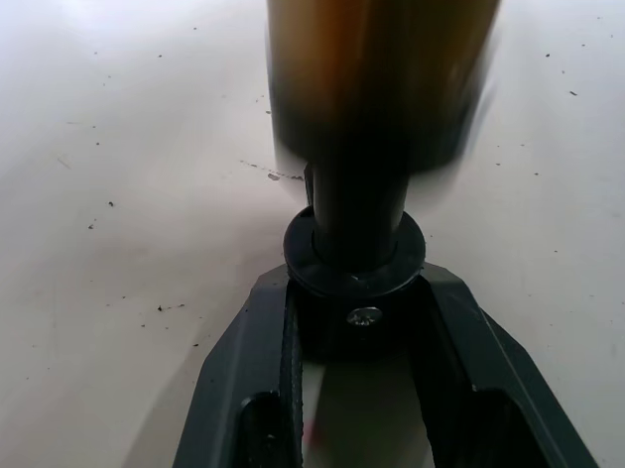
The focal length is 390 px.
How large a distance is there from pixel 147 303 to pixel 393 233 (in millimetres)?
72

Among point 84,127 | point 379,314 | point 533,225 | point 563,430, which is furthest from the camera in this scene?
point 84,127

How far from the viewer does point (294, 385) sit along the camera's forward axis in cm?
6.6

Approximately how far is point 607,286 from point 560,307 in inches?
0.68

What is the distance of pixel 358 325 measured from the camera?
79 millimetres

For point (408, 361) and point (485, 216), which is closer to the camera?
point (408, 361)

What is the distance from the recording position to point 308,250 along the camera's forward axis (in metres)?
0.08

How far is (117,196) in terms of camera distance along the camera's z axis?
13.4 centimetres

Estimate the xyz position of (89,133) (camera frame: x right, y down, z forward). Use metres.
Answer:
(-0.092, -0.041, 0.159)

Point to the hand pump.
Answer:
[377, 115]

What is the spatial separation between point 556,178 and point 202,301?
125mm

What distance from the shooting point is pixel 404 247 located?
79 mm

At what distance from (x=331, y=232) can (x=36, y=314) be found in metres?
0.09

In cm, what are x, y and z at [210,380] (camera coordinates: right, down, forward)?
(-1.6, 2.3, 6.2)

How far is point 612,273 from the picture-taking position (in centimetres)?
11.0

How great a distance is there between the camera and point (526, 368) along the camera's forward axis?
0.06m

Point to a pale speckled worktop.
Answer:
[122, 194]

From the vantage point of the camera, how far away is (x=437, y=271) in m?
0.08

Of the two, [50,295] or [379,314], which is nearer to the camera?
[379,314]
